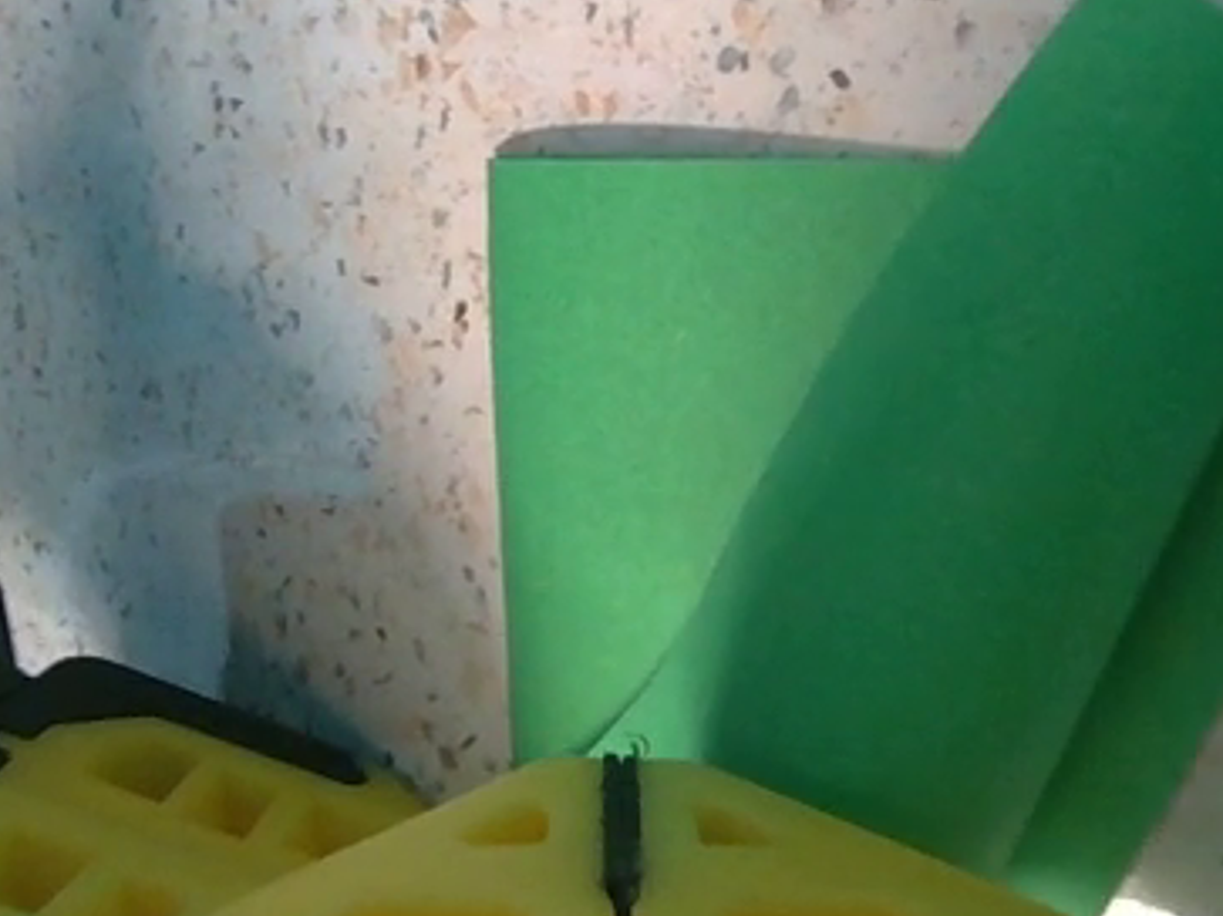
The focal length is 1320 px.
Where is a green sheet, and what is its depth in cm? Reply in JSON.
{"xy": [921, 476], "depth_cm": 7.4}
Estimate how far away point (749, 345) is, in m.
0.103
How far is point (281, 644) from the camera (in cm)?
16.7
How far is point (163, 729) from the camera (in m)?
0.147
